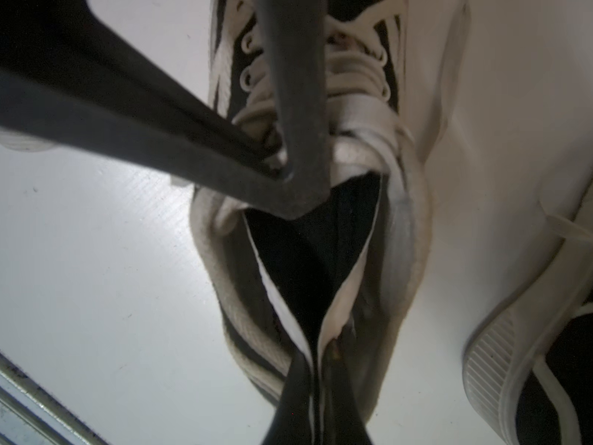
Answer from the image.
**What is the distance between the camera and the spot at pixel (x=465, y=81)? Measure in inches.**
5.8 in.

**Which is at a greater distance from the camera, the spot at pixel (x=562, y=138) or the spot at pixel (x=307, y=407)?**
The spot at pixel (x=562, y=138).

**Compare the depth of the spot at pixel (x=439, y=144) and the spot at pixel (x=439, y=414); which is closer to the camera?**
The spot at pixel (x=439, y=144).

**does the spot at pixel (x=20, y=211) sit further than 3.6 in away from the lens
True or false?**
True.

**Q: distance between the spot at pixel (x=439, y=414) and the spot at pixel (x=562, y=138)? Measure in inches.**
8.5 in.

